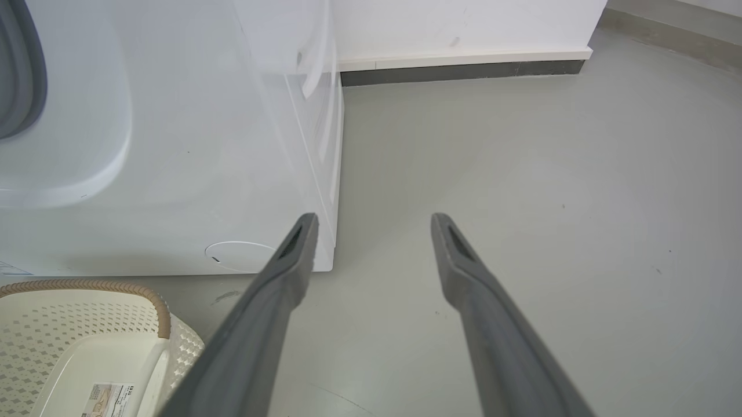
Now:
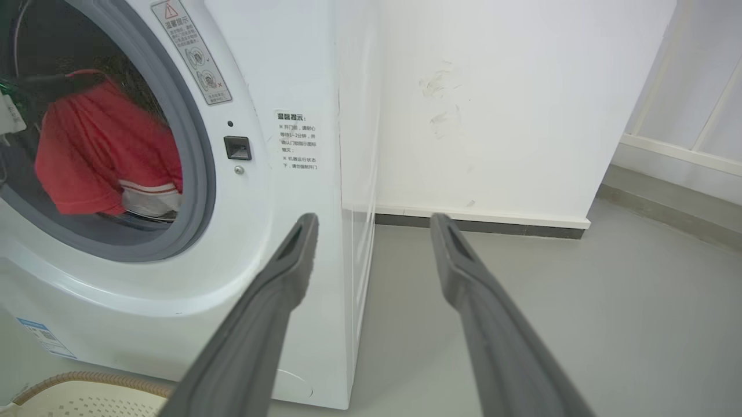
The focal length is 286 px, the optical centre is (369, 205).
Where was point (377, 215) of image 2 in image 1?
[342, 74]
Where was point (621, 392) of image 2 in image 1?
[615, 221]
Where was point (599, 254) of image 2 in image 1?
[598, 88]
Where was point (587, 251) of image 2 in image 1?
[586, 88]
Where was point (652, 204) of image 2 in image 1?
[660, 27]
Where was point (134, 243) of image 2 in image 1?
out of view
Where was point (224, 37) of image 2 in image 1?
out of view
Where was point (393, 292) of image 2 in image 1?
[370, 156]
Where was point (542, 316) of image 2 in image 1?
[534, 158]
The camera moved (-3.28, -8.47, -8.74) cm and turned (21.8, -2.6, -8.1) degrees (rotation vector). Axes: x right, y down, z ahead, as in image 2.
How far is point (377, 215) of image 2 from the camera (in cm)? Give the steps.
Match in image 1: (342, 74)
Lens distortion: small
Corrected for the turn = (342, 74) rotated by (-21.8, 2.6, 8.1) degrees = (367, 189)
Disparity in y = 189 - 215 = -26 px
Pixels from centre = 189 - 205 = -16 px
Depth = (focal length * move down - pixels from centre * move ahead) / disparity = (286 * (-8.47) - (-16) * (-8.74)) / (-26) = (-2422.42 - 139.84) / (-26) = -2562.26 / (-26) = 98.5 cm
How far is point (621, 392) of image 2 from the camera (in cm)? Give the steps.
Match in image 1: (615, 221)
Lens distortion: too large to triangulate
Depth ~ 52.3 cm
